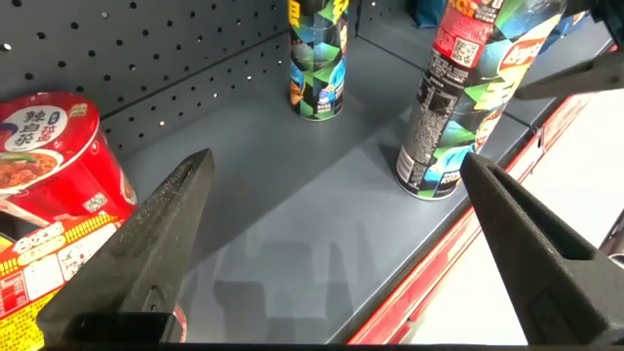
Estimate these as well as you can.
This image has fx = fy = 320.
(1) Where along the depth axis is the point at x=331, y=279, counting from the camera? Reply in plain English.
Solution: I'd say 274 mm.
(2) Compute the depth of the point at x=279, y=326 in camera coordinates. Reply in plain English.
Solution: 250 mm or so.
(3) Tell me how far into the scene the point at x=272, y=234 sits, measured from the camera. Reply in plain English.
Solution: 298 mm from the camera.
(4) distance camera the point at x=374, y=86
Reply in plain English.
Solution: Around 436 mm.
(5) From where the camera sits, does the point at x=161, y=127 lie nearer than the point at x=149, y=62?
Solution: No.
